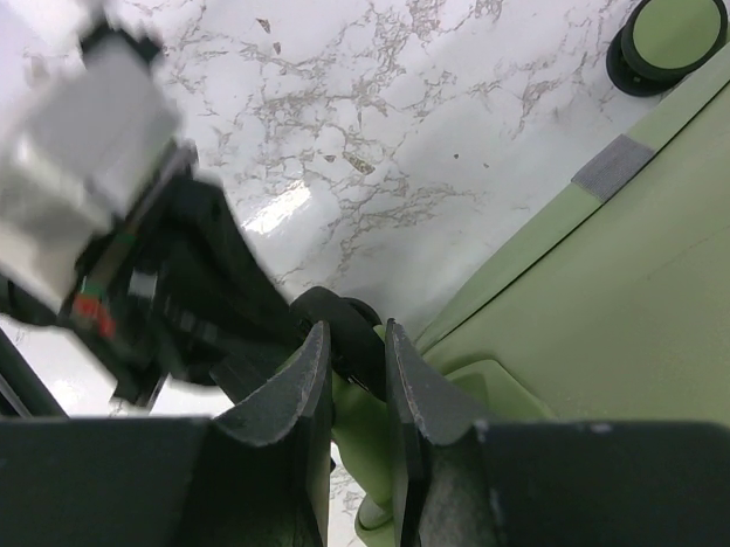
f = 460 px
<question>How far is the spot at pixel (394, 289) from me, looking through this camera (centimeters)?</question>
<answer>It's about 33.8 cm away.</answer>
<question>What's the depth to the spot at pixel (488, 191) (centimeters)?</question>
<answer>The depth is 33.2 cm.</answer>
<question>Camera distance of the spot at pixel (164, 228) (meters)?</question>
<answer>0.159 m from the camera.</answer>
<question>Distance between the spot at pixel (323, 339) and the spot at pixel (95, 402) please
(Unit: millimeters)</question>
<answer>Straight line: 311 mm.</answer>
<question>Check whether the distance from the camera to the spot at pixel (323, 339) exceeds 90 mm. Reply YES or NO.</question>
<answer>YES</answer>
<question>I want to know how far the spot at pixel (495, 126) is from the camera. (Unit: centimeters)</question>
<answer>About 33.1 cm.</answer>
